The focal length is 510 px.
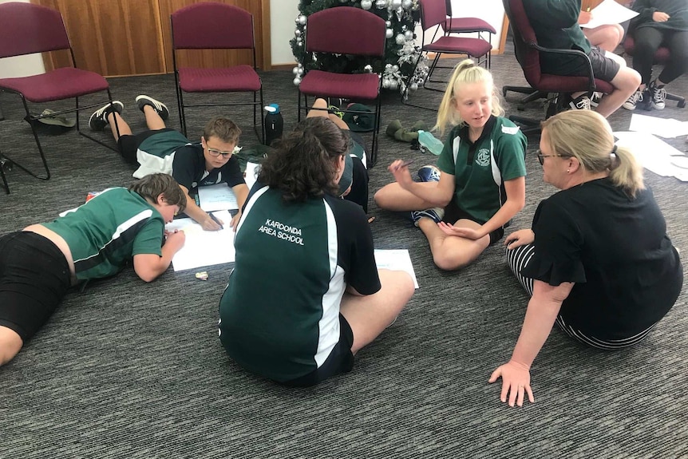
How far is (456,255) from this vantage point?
2.14 m

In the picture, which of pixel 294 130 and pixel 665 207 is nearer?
pixel 294 130

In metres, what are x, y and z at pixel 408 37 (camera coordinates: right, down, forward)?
(0.47, -1.40, 3.69)

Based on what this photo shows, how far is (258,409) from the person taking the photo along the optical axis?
1.55m

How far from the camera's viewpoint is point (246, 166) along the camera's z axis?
292 cm

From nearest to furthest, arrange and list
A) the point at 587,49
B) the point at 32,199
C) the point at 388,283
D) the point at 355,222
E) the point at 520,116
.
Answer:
the point at 355,222 → the point at 388,283 → the point at 32,199 → the point at 587,49 → the point at 520,116

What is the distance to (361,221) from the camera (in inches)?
55.0

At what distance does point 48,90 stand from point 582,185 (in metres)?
2.57

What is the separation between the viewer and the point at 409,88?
4.10 m

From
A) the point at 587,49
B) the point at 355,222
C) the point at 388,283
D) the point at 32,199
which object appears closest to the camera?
the point at 355,222

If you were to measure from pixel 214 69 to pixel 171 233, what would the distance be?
1334 mm

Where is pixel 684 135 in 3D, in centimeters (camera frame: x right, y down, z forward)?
(242, -67, 359)

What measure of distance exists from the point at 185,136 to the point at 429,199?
1.77m

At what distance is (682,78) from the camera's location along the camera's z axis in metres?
4.86

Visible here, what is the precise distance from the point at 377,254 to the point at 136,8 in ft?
10.9

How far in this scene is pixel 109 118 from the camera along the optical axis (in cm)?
317

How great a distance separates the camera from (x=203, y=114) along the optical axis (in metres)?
3.71

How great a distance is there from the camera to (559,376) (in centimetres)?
169

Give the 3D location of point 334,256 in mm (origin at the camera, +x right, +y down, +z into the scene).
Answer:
(-27, 72, 1350)

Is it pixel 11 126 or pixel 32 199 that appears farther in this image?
pixel 11 126

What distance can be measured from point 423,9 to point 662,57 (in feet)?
6.38

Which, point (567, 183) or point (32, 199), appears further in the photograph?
point (32, 199)

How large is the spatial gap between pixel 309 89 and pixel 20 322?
6.12ft
